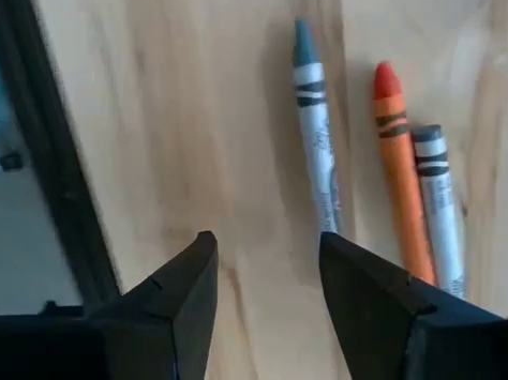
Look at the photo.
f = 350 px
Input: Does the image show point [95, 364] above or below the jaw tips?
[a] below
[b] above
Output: [a]
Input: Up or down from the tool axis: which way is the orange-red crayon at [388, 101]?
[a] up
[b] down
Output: [a]
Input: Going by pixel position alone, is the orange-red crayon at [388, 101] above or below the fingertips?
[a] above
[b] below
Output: [a]
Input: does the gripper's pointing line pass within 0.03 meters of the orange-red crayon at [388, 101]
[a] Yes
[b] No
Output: [b]
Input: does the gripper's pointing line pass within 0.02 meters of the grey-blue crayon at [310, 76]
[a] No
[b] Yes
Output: [a]
